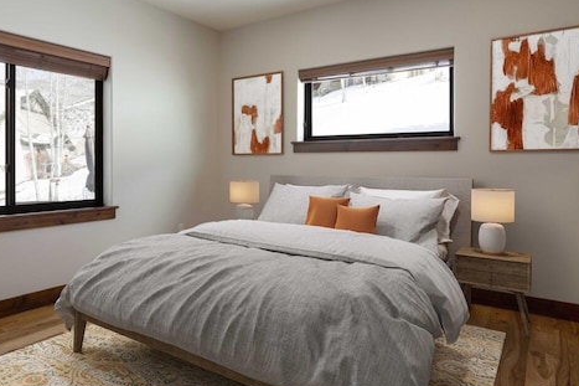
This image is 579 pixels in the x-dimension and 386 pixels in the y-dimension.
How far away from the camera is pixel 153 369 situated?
2188 millimetres

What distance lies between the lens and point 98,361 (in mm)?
2258

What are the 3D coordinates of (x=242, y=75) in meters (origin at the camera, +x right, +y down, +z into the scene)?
(-0.54, -1.36, 4.51)

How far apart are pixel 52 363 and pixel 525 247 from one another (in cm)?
326

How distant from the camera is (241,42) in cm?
450

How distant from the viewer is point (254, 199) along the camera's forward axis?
4039mm

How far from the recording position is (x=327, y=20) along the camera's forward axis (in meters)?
3.89

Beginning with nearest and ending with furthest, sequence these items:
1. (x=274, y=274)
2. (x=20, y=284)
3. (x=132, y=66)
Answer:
1. (x=274, y=274)
2. (x=20, y=284)
3. (x=132, y=66)

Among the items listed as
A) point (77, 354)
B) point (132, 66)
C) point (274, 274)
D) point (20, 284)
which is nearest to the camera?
point (274, 274)

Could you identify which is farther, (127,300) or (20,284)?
(20,284)

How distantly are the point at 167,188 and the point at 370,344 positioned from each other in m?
3.20

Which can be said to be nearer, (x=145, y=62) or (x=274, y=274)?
(x=274, y=274)

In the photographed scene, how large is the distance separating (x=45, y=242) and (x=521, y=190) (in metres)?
3.77

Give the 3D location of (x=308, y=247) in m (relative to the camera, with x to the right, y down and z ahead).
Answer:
(0.10, 0.30, 2.28)

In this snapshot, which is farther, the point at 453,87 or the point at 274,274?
the point at 453,87

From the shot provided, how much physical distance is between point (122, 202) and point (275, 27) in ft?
7.90

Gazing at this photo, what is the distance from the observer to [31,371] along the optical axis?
2.15 metres

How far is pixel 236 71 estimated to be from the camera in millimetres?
4561

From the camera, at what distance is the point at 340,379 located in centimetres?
142

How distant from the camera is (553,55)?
2903 mm

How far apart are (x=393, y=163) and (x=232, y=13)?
227cm

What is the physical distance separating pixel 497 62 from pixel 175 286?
2.87m

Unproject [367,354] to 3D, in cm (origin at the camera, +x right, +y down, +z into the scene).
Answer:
(27, 56, 144)
